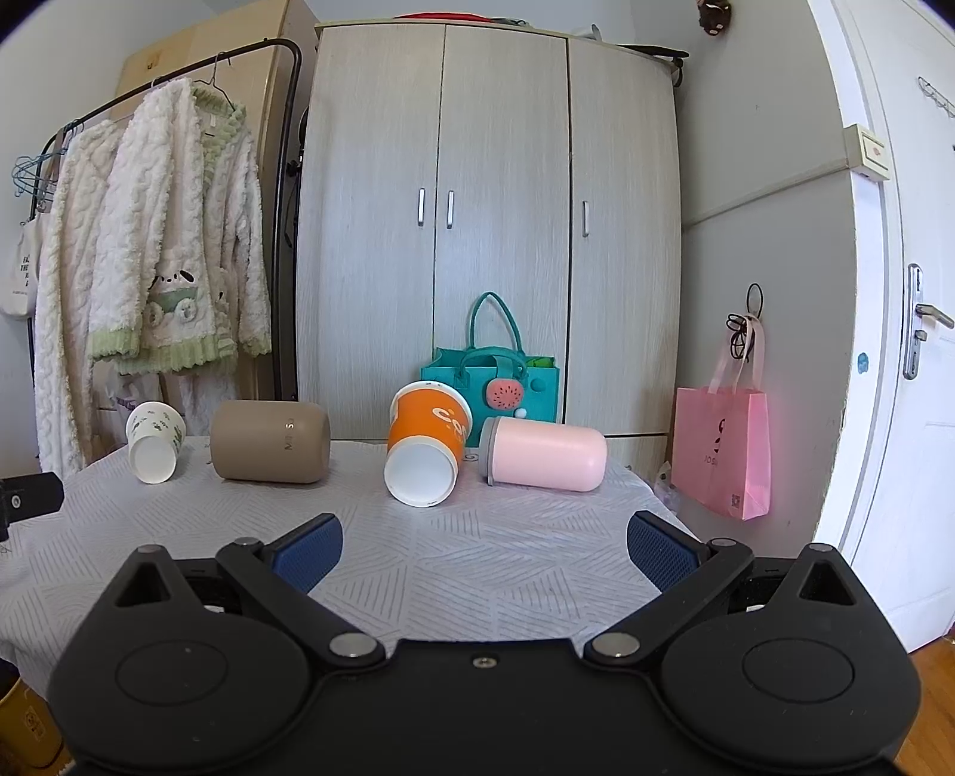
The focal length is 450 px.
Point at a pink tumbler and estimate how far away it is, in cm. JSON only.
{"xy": [535, 453], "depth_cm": 39.4}
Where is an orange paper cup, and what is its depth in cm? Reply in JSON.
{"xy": [433, 421], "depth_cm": 38.7}
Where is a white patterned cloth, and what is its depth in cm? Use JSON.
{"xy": [502, 562], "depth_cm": 28.4}
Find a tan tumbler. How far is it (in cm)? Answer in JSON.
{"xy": [256, 440], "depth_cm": 35.2}
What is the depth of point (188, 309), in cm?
71.1
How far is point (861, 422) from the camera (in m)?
0.58
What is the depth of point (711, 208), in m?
1.00
